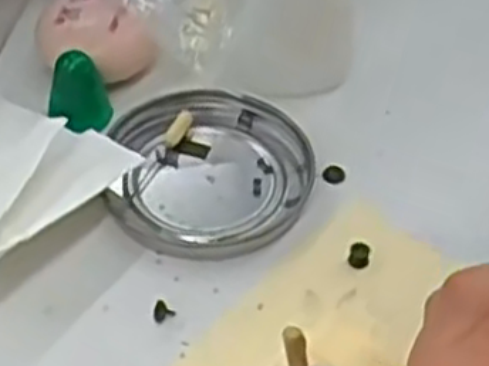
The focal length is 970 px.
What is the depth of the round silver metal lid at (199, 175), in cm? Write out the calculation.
Edges: (108, 190), (312, 190)
True size ≈ 7.7 cm
Size in pixels = 312 - 108 = 204 px
Distance = focal length * true size / size in pixels = 970 * 7.7 / 204 = 36.6 cm
